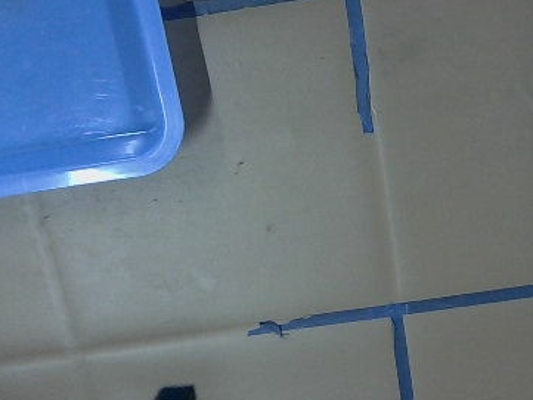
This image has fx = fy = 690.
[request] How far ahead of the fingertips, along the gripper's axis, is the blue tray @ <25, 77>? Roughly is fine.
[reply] 32 cm.
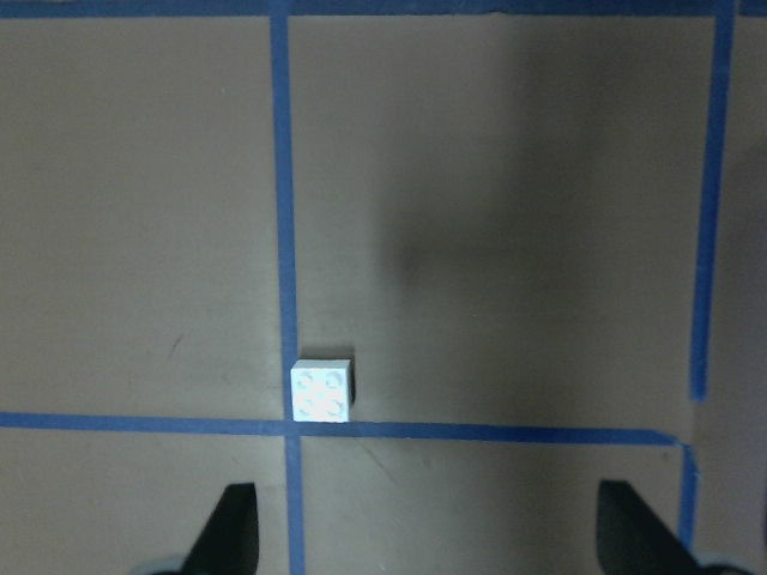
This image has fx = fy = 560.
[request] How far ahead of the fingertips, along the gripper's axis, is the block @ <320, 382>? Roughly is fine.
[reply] 16 cm.
